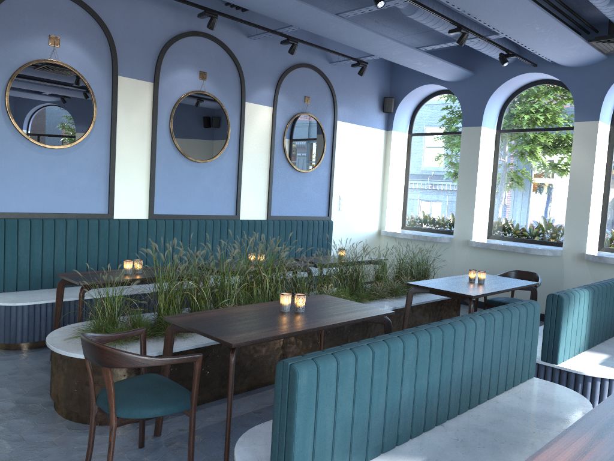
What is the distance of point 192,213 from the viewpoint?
6.48 metres

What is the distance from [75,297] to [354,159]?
4.93 metres

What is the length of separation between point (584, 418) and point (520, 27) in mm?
4553

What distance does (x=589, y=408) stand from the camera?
2990 mm

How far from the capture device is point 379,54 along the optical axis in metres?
6.84

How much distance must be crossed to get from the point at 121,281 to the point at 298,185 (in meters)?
4.09

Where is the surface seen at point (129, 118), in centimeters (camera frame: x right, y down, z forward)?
(-194, -122, 581)

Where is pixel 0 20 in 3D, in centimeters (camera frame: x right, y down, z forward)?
(-280, -192, 486)

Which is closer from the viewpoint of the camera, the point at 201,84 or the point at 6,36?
the point at 6,36

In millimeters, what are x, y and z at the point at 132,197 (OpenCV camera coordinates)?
(-1940, -371, 5921)

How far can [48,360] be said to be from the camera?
4553mm

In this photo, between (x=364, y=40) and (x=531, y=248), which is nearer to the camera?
(x=364, y=40)

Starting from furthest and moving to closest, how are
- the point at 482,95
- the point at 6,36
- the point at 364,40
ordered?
the point at 482,95 > the point at 364,40 > the point at 6,36

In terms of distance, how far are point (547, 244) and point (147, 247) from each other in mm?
5533

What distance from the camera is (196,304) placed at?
13.6ft

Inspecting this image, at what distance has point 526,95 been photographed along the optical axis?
789 centimetres

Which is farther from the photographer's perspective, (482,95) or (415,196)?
(415,196)

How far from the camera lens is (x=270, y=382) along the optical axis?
428cm

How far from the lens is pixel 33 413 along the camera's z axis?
3.52 m

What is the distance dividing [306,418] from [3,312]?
12.5 feet

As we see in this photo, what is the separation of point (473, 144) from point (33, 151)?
588 cm

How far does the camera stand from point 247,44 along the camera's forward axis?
6834 millimetres

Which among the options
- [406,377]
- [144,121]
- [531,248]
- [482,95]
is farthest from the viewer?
[482,95]
